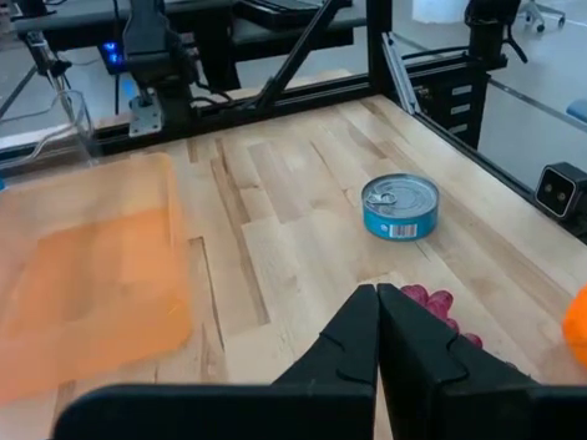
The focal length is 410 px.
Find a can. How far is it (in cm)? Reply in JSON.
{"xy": [399, 195], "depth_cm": 44.5}
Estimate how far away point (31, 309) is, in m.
0.392
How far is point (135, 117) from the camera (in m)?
0.689
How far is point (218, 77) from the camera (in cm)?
97.4
